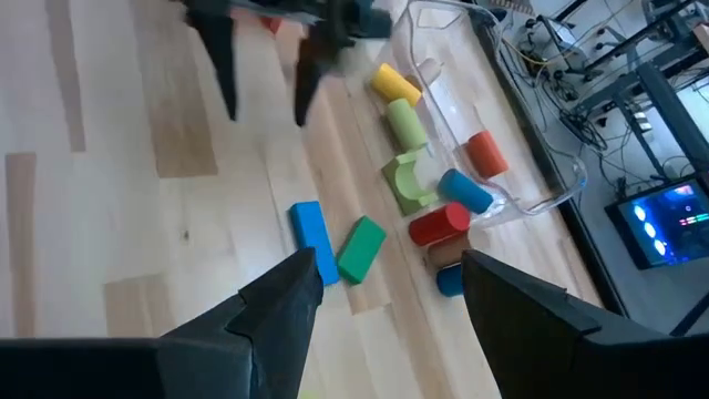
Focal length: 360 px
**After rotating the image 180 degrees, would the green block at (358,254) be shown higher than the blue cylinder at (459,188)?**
yes

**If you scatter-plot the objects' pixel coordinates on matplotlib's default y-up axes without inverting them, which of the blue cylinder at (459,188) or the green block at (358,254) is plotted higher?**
the green block

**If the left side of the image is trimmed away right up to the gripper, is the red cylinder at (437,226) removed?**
no

